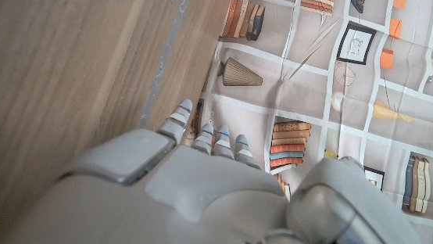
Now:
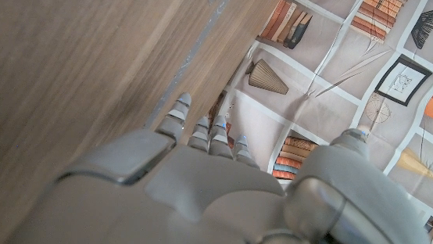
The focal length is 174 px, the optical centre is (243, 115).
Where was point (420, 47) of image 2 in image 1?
[361, 11]
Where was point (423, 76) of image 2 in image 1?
[370, 35]
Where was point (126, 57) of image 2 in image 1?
[96, 69]
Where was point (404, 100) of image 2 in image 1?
[362, 60]
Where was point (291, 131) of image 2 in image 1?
[277, 118]
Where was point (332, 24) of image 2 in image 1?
[285, 9]
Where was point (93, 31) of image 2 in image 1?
[51, 37]
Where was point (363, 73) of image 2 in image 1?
[323, 46]
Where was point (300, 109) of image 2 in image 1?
[279, 95]
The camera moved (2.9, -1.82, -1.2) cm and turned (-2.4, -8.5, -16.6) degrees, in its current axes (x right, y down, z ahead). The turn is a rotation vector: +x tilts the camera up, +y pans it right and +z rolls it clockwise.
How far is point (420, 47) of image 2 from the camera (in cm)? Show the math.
Match in image 1: (361, 11)
Lens distortion: small, but non-square pixels can throw off triangulation
Depth ≈ 48.5 cm
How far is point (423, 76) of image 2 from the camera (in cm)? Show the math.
Match in image 1: (370, 35)
Lens distortion: small, but non-square pixels can throw off triangulation
Depth ≈ 48.1 cm
